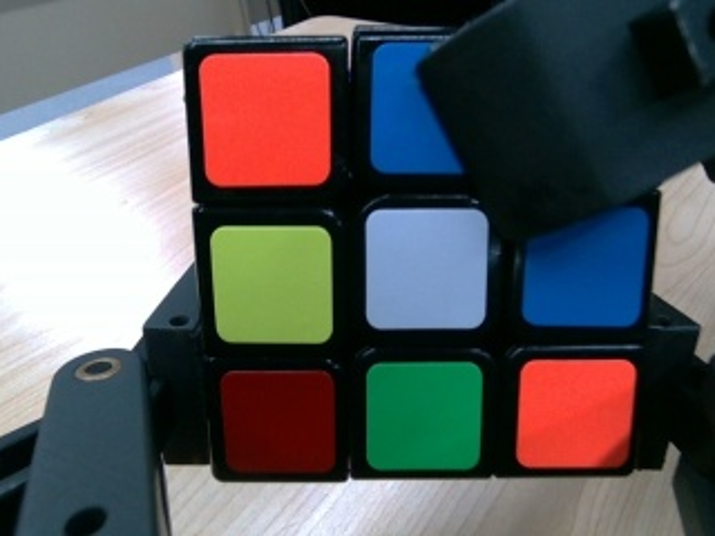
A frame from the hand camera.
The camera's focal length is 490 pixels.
(1) Which object has the greater depth, the spot at pixel (x=34, y=110) or the spot at pixel (x=336, y=97)?
A) the spot at pixel (x=34, y=110)
B) the spot at pixel (x=336, y=97)
Solution: A) the spot at pixel (x=34, y=110)
(2) At what distance from the camera does the spot at pixel (x=620, y=166) appear?
A) 8.1cm
B) 1.8cm
C) 4.9cm
D) 3.0cm
Solution: C) 4.9cm
(3) Looking at this photo, what's the depth of the spot at pixel (x=316, y=197)?
A) 40.2cm
B) 22.0cm
C) 6.5cm
D) 12.0cm
Solution: C) 6.5cm
(4) Please report the distance between the lens and the spot at pixel (x=633, y=271).
A) 12.9cm
B) 6.6cm
C) 3.4cm
D) 1.8cm
Solution: B) 6.6cm
(5) camera to the spot at pixel (x=103, y=383) distance pls
A) 6.6cm
B) 9.4cm
C) 13.5cm
Solution: A) 6.6cm
(6) What is the distance between the camera and the spot at pixel (x=36, y=21)?
A) 496.2cm
B) 253.2cm
C) 129.3cm
Solution: C) 129.3cm
